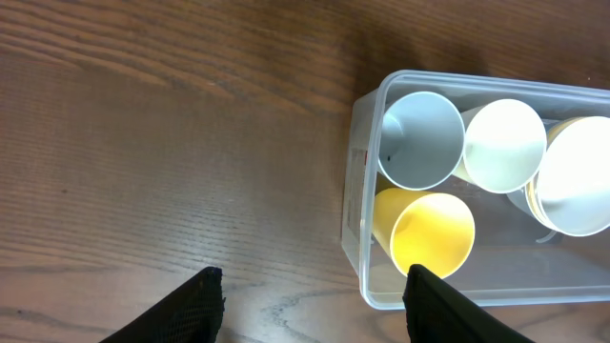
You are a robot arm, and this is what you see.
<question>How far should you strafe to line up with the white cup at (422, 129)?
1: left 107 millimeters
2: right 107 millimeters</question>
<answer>2</answer>
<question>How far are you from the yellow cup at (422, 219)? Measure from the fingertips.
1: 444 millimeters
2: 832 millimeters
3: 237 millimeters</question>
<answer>3</answer>
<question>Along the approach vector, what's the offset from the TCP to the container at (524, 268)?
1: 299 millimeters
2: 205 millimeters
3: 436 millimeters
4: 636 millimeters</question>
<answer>2</answer>
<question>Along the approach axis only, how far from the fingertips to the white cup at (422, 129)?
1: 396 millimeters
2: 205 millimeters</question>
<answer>2</answer>
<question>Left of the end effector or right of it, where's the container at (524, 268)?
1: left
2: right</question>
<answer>2</answer>
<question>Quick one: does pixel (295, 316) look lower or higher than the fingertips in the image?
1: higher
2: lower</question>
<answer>2</answer>
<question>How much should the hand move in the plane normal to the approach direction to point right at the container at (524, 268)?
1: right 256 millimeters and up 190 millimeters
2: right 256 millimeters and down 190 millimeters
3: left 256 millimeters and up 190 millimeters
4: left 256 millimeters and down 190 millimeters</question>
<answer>2</answer>
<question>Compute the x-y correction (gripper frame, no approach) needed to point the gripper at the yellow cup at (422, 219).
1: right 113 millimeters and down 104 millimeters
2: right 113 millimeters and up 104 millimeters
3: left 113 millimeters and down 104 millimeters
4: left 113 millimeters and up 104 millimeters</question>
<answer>1</answer>
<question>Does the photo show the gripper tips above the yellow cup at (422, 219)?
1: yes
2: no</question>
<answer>2</answer>
